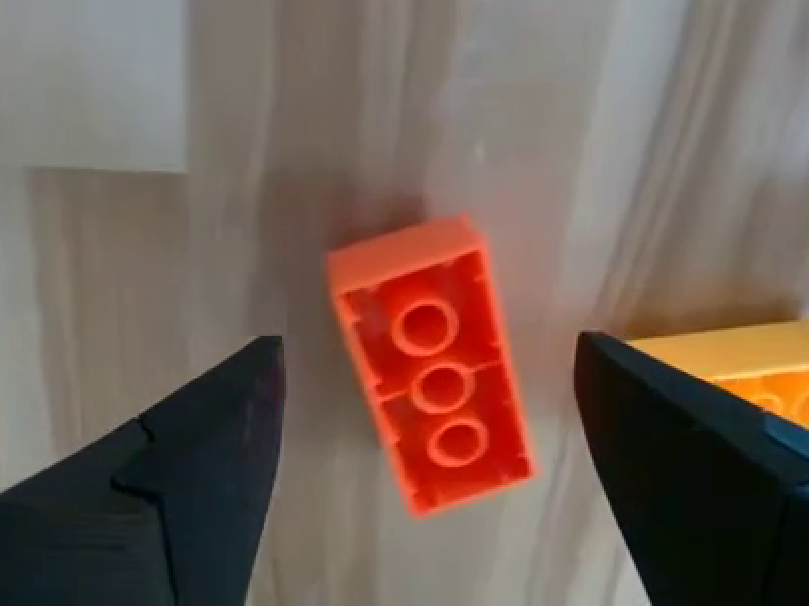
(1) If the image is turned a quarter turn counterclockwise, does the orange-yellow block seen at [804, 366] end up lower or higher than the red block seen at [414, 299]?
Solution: higher
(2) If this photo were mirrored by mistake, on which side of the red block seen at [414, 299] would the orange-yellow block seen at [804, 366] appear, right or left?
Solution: left
